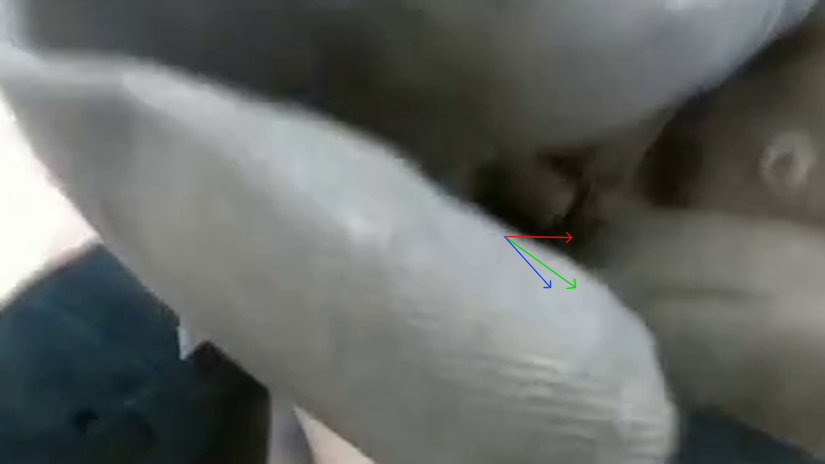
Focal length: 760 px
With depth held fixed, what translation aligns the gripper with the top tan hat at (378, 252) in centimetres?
0.5 centimeters left; 3.0 centimeters up

